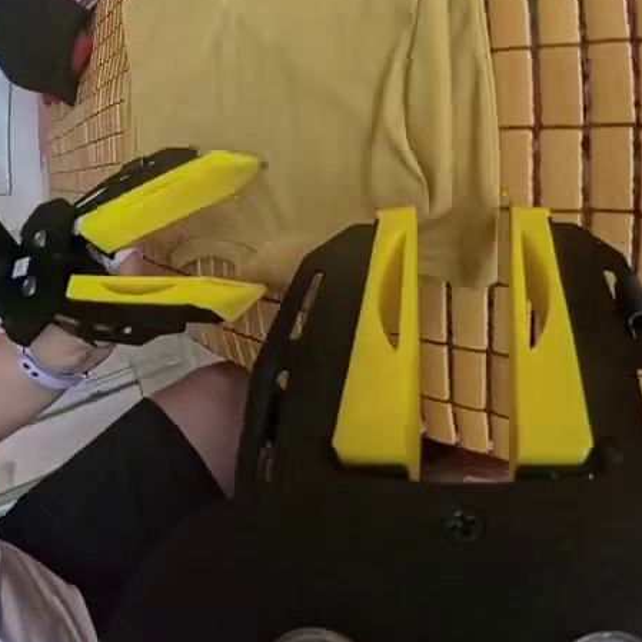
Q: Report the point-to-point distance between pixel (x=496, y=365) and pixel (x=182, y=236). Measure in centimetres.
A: Around 29.0 centimetres, point to point.
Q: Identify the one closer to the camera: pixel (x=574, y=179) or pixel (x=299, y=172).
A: That would be pixel (x=574, y=179).
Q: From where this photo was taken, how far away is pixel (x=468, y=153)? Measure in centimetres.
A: Roughly 15.6 centimetres from the viewpoint.
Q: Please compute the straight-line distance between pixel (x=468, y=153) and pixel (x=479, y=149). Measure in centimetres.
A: Roughly 0.6 centimetres in a straight line.
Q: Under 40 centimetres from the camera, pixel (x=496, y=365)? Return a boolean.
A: true
